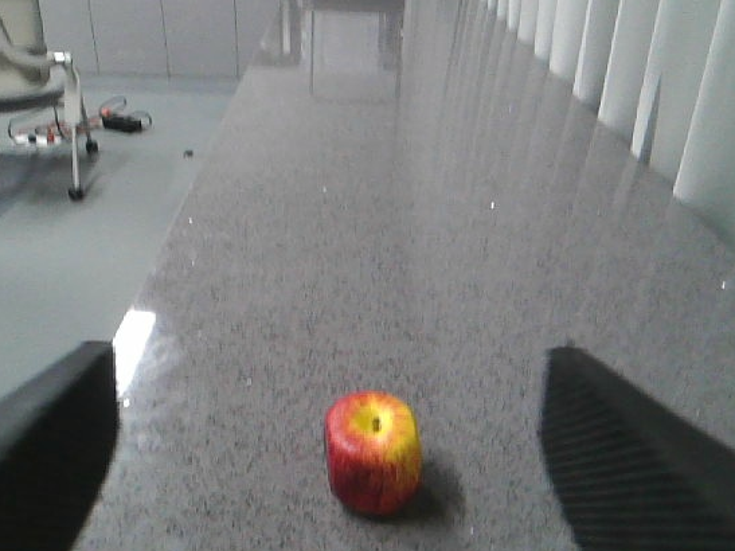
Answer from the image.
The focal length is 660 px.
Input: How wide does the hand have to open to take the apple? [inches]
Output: 2.4
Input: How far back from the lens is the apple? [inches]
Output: 16.7
